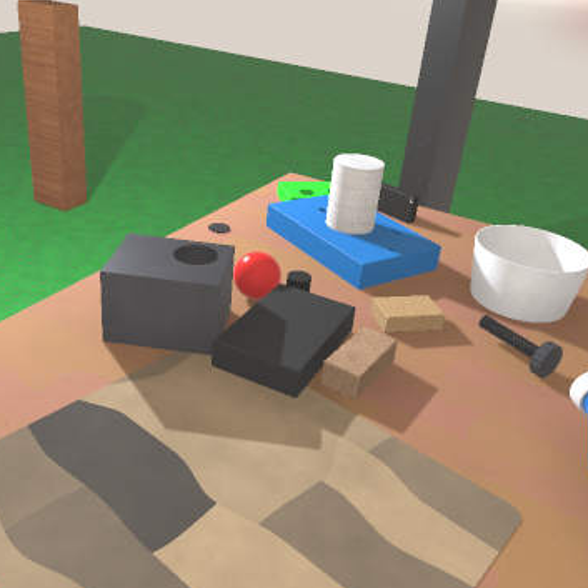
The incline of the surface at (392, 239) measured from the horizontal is 0 degrees.
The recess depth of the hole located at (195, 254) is 0.011 m.
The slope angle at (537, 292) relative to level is 83 degrees.
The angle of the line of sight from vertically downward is 61 degrees.
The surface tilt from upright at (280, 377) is 0 degrees.
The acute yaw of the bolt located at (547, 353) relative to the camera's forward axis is 38 degrees.
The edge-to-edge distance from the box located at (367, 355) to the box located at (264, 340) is 0.007 m.
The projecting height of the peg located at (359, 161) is 0.069 m.
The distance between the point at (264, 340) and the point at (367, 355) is 0.077 m.
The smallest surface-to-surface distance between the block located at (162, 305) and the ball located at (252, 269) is 0.013 m.
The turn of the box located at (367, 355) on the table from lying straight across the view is 57 degrees.
